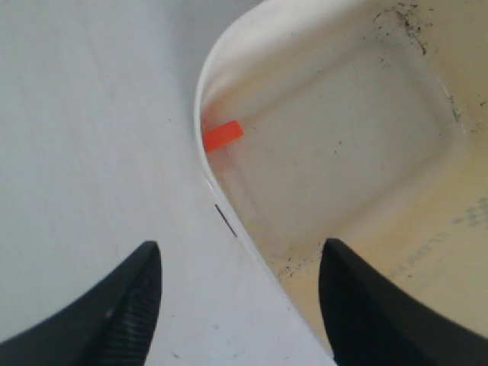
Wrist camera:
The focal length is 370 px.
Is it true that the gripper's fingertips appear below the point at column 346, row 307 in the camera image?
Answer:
no
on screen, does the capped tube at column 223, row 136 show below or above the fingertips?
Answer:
above
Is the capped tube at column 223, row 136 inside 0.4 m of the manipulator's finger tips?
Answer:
yes
